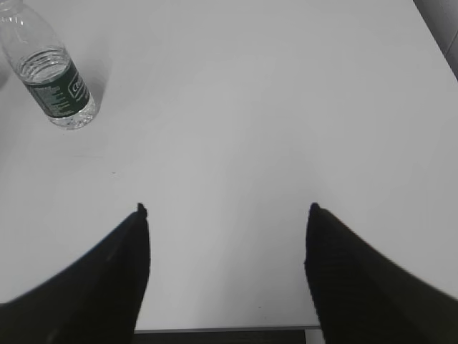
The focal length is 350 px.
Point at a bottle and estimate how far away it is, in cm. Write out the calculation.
Pixel: (54, 79)
Edge pixels: (20, 78), (65, 47)
Size in the image = √((65 - 20)² + (78 - 47)²) = 55 px
True size ≈ 5.8 cm
Depth = focal length × true size / size in the image = 350 × 5.8 / 55 = 36.9 cm
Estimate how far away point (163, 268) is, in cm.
35.0
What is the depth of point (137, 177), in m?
0.41
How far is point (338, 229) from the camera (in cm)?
10.1
